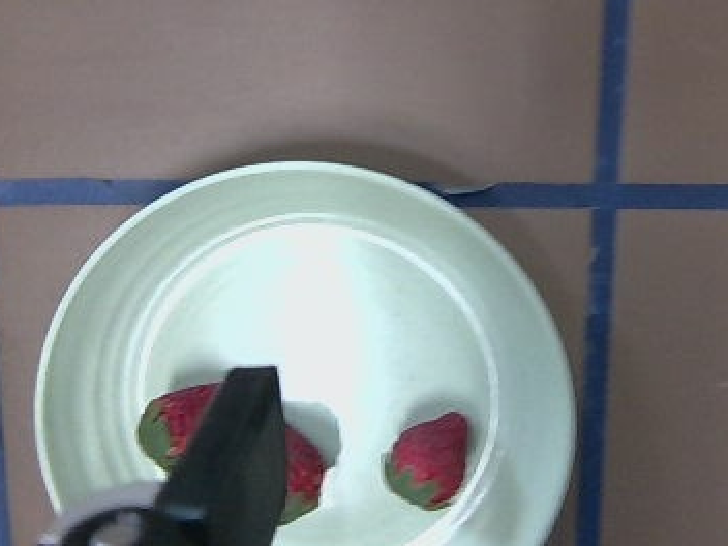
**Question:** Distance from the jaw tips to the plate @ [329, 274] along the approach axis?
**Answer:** 7.7 in

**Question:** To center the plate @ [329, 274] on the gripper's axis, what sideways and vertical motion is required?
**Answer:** left: 3.1 in; down: 1.8 in

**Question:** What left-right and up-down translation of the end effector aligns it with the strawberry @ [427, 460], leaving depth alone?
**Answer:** left: 1.6 in; down: 4.1 in

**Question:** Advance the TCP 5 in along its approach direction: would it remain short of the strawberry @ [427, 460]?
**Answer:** yep

